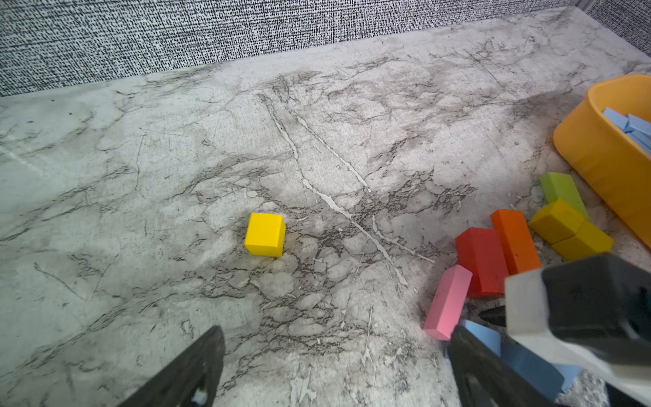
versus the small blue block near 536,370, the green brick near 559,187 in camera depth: farther
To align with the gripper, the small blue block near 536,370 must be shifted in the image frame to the left.
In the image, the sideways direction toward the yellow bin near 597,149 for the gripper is right.
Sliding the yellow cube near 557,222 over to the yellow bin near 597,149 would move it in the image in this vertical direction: up.
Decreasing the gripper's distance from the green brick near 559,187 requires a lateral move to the right.
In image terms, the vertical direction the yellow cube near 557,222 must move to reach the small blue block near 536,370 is down.
